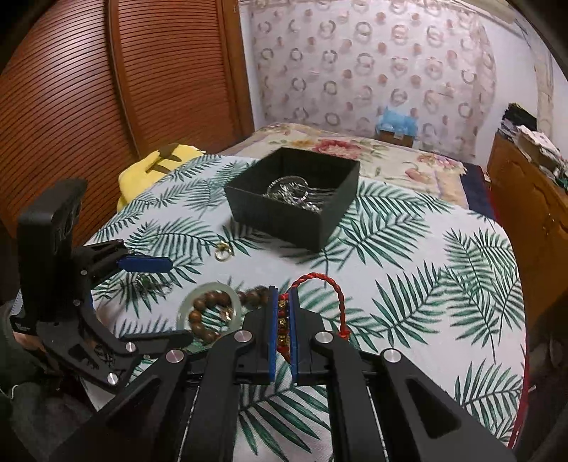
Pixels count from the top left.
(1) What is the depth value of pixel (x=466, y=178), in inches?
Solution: 33.3 in.
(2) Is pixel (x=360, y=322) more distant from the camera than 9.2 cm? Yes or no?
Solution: Yes.
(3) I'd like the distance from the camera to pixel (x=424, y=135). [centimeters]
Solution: 150.8 cm.
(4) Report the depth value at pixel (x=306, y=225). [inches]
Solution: 8.4 in.
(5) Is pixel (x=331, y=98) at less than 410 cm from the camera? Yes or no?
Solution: Yes.
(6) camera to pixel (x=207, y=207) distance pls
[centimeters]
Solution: 32.4 cm.
